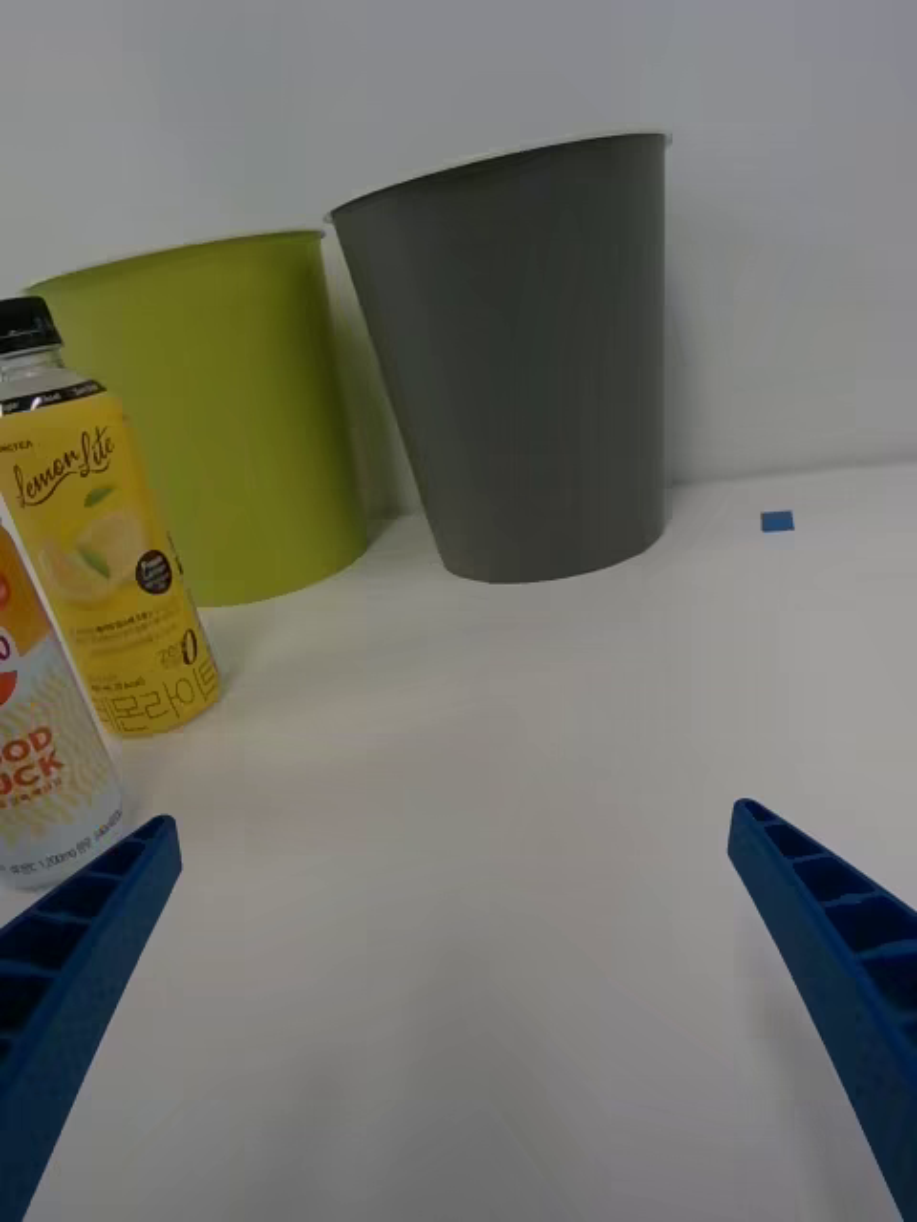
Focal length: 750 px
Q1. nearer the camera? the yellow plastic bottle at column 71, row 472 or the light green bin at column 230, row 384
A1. the yellow plastic bottle

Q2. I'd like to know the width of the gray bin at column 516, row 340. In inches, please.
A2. 6.4 in

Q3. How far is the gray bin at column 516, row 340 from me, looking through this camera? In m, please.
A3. 0.397 m

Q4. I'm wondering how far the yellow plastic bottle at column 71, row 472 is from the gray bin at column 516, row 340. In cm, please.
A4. 22.8 cm

